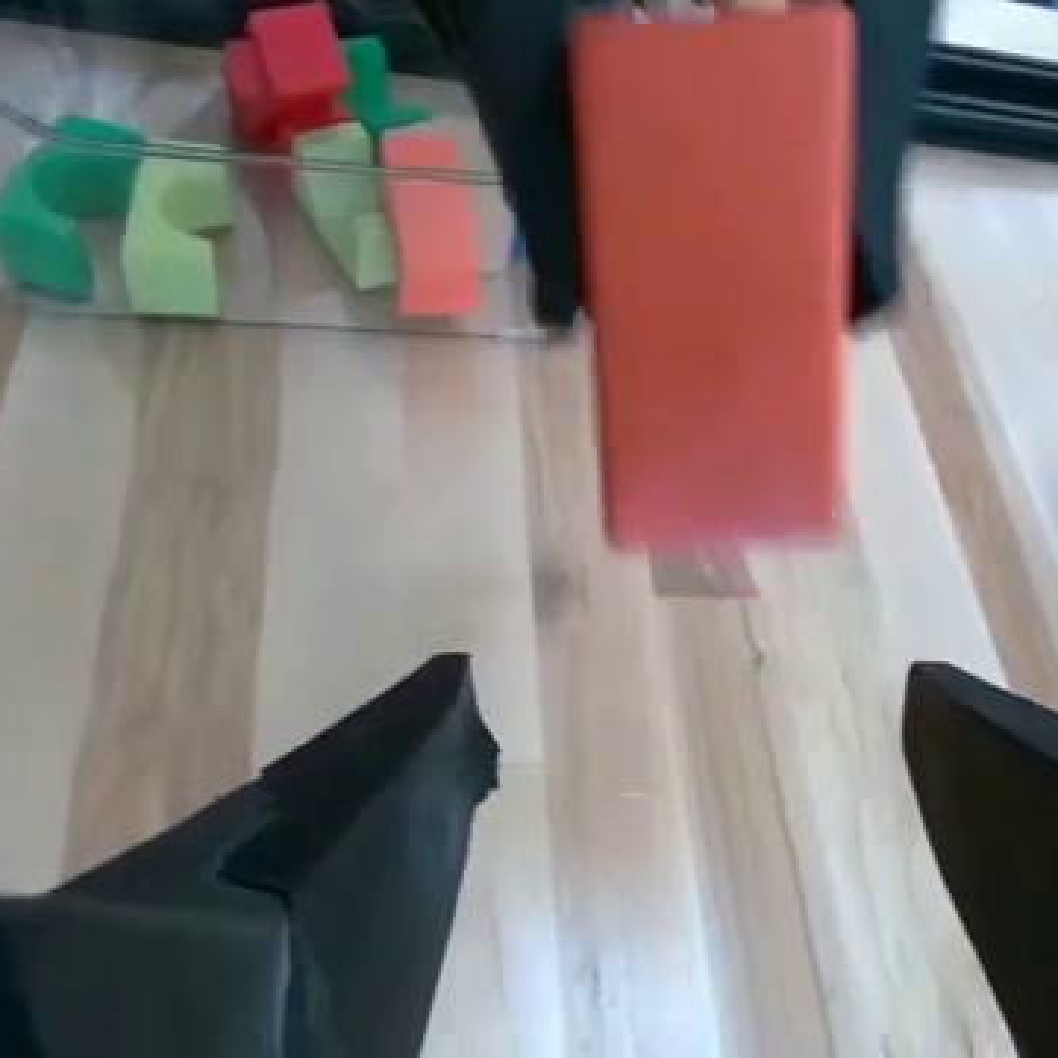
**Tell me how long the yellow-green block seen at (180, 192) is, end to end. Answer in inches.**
2.4 in

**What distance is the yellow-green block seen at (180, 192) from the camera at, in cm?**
35.2 cm

